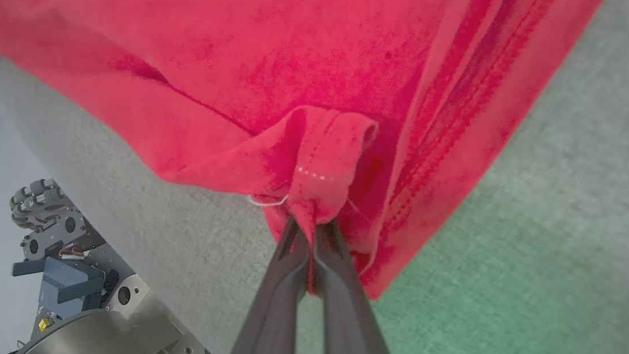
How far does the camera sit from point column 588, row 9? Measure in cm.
7.4
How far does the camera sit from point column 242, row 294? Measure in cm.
13.0
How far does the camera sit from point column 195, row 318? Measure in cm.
14.6
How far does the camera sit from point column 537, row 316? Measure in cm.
8.8
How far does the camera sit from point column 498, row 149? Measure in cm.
8.5
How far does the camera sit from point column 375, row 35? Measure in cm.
9.2
